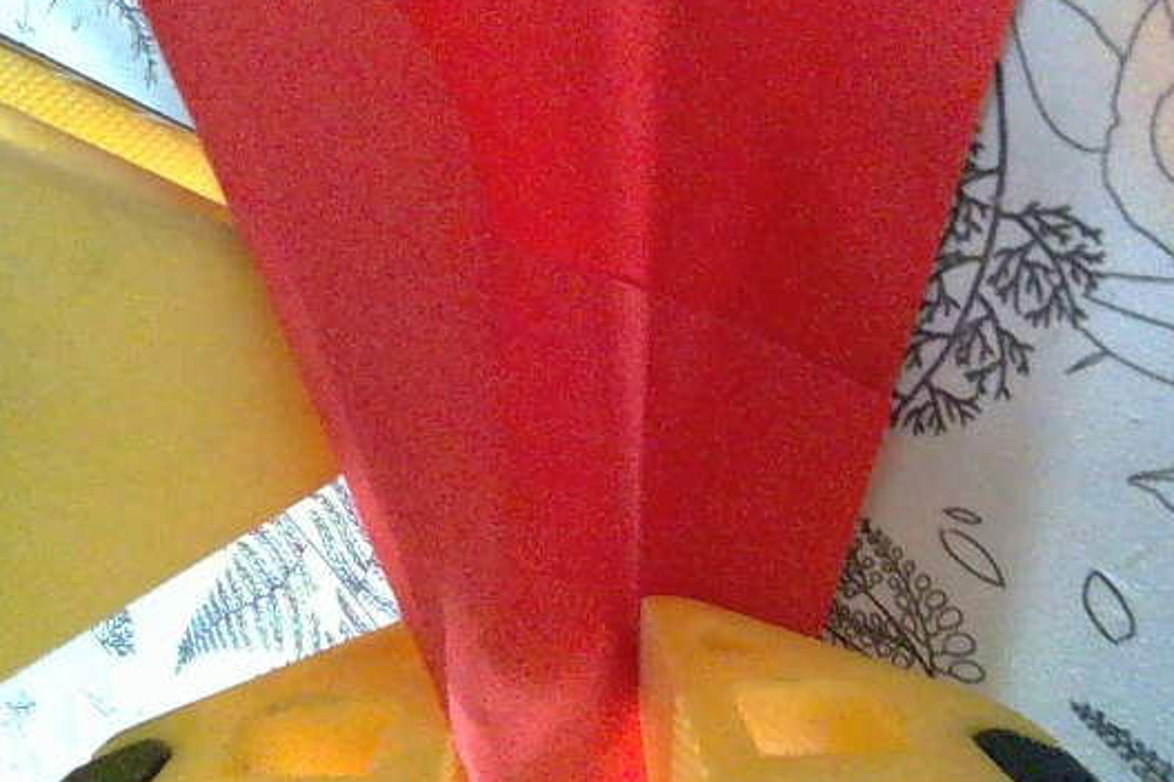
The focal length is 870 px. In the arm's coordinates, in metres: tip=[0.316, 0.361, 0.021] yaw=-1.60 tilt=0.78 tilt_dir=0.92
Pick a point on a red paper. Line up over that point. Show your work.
Red paper: at (583, 83)
Going straight down, the gripper lands at: (569, 640)
Gap right in the picture ≈ 0.002 m
Gap up in the picture ≈ 0.060 m
Picture right, in the arm's axes = (cos(yaw), sin(yaw)) = (cos(-1.60), sin(-1.60)) = (-0.029, -1.000)
Picture up, in the arm's axes = (-sin(yaw), cos(yaw)) = (1.000, -0.029)
Move = gap right * picture right + gap up * picture up = 0.002 * (-0.029, -1.000) + 0.060 * (1.000, -0.029) = (0.060, -0.004) m
Goal = tip + move = (0.316, 0.361) + (0.060, -0.004) = (0.376, 0.357) m
Distance to move = sqrt(0.060^2 + (-0.004)^2) = 0.060 m
Lined up before moving (within 0.02 m)? 0.060 >= 0.02, so no
